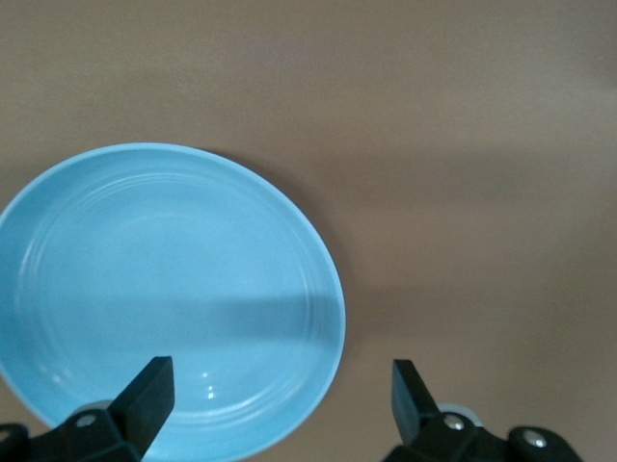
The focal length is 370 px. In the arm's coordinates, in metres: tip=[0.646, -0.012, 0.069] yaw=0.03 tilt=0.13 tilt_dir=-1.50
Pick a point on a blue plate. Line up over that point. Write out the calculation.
Blue plate: at (145, 250)
Spot straight below the gripper: (290, 310)
Error right in the image ≈ -0.083 m
Error up in the image ≈ 0.037 m
Image right, in the arm's axes = (cos(yaw), sin(yaw)) = (cos(0.03), sin(0.03)) = (1.000, 0.030)
Image up, in the arm's axes = (-sin(yaw), cos(yaw)) = (-0.030, 1.000)
Move = error right × image right + error up × image up = -0.083 × (1.000, 0.030) + 0.037 × (-0.030, 1.000) = (-0.084, 0.035) m
New position = tip + move = (0.646, -0.012) + (-0.084, 0.035) = (0.562, 0.023) m
Length of the move = √((-0.084)² + 0.035²) = 0.091 m
Already lined up (within 0.02 m)? 0.091 ≥ 0.02, so no
